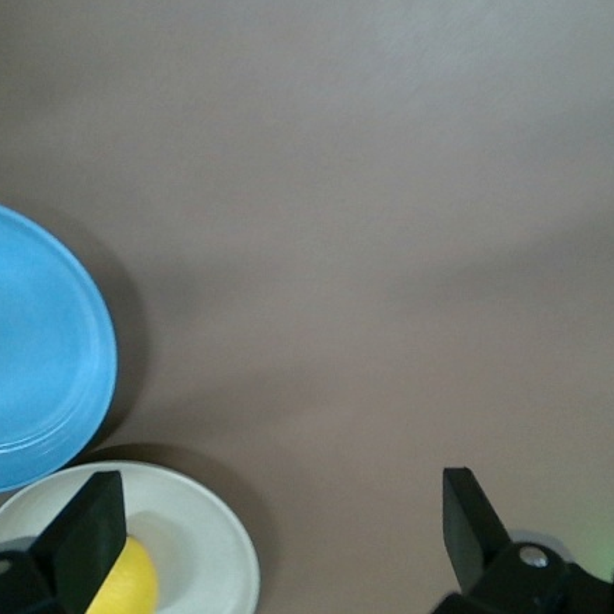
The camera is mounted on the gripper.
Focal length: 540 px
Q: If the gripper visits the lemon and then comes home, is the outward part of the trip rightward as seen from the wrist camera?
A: No.
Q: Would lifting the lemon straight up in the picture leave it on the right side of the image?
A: No.
